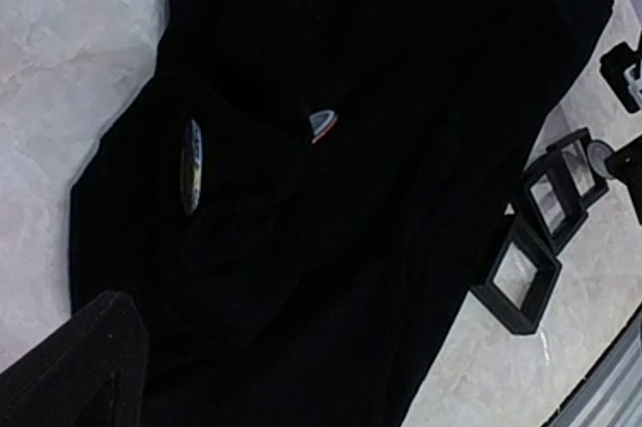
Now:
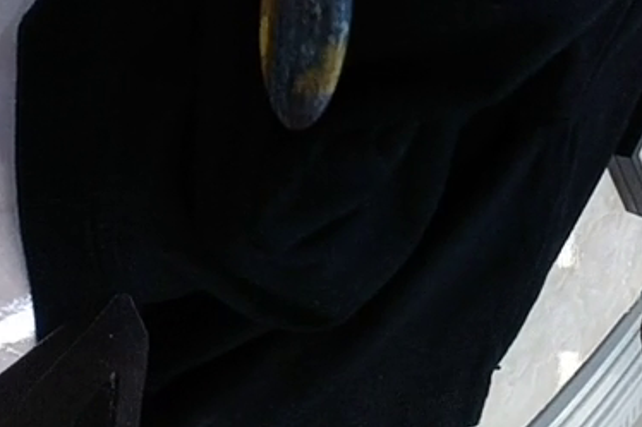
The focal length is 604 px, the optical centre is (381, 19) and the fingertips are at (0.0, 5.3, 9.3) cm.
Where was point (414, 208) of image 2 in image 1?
[277, 282]
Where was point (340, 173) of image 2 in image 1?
[216, 239]
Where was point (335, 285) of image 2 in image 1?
[229, 311]
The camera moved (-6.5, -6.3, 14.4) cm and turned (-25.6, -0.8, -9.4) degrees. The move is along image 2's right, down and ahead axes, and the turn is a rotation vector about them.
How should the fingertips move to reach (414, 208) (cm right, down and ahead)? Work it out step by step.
Same point in image 1: (277, 282)
Lens distortion: too large to triangulate
Depth by eye ~ 15.7 cm
Right of the camera ~ 0.9 cm
Down from the camera ~ 5.1 cm
Offset = (right, down, depth) - fingertips = (0.9, 5.1, 15.7) - (0.0, 5.3, 9.3) = (0.9, -0.2, 6.4) cm
Would closing now pinch that exact spot? no
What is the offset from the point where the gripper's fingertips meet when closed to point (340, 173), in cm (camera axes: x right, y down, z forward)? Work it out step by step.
Same point in image 1: (216, 239)
Lens distortion: too large to triangulate
Depth by eye ~ 11.7 cm
Right of the camera = (x - centre x) * depth / focal length = (340 - 381) * 11.7 / 604 = -0.8 cm
Down from the camera = (y - centre y) * depth / focal length = (173 - 19) * 11.7 / 604 = 3.0 cm
Offset = (right, down, depth) - fingertips = (-0.8, 3.0, 11.7) - (0.0, 5.3, 9.3) = (-0.8, -2.3, 2.4) cm
Would closing now pinch that exact spot? no
